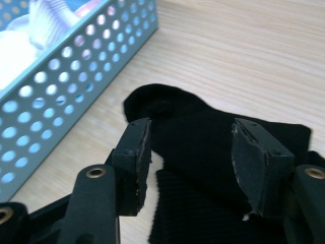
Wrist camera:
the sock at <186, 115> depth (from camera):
21.7 centimeters
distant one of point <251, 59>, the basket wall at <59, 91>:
point <251, 59>
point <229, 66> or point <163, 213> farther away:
point <229, 66>
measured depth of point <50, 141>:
21.0 centimeters
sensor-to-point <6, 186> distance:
18.9 centimeters
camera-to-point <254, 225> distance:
16.0 centimeters
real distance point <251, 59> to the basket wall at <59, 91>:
20.1 centimeters
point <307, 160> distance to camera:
17.6 centimeters
